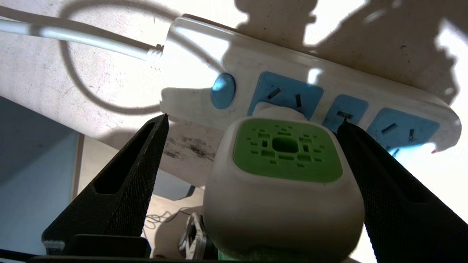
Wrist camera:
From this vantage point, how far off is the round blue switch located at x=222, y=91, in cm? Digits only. 13.1
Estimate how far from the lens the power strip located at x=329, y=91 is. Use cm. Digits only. 12.6
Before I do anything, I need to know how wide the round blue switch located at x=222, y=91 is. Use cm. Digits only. 1.3
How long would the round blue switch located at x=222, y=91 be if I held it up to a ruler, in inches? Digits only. 0.8
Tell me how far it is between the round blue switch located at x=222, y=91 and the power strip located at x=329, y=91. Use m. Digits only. 0.058
